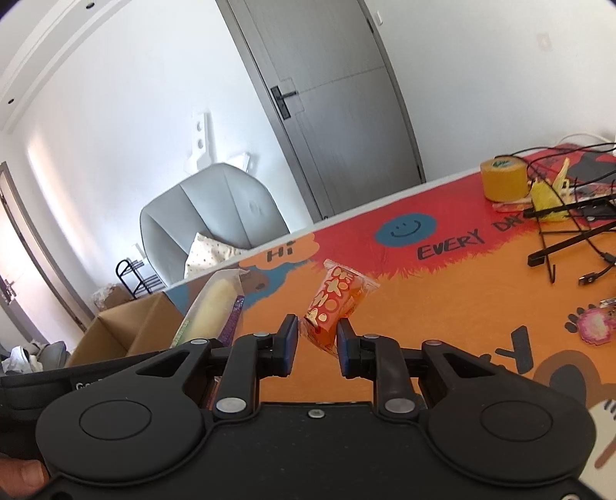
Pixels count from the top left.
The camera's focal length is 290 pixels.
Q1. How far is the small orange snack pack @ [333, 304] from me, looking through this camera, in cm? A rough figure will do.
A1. 14 centimeters

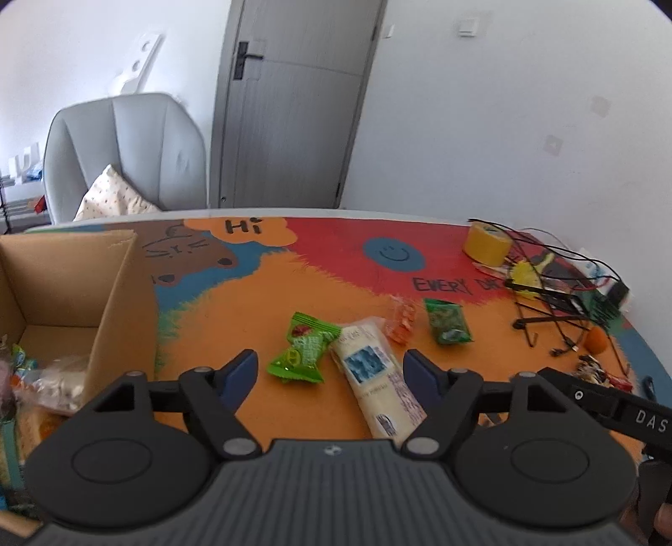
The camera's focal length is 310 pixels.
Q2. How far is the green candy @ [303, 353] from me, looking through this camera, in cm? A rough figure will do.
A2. 24 centimeters

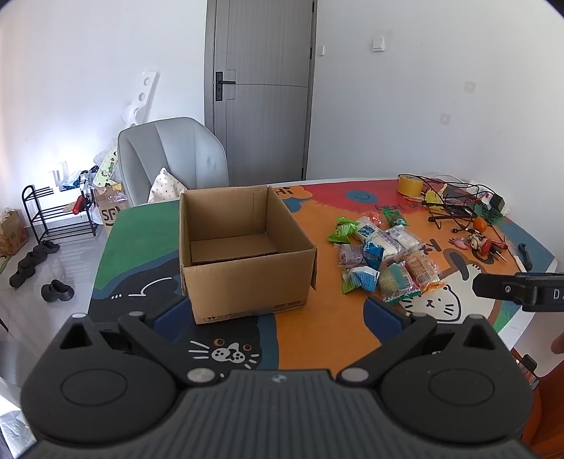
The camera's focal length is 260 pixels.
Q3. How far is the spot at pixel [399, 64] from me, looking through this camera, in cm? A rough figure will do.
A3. 103 centimeters

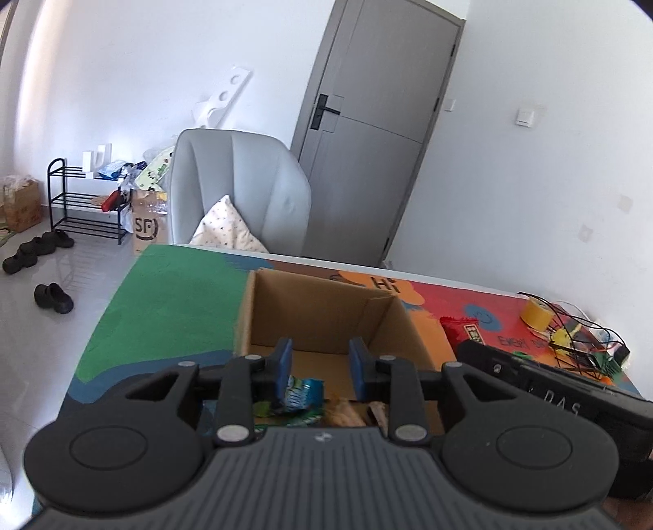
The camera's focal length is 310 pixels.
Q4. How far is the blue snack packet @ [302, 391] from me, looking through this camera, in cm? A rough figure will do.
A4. 26 centimeters

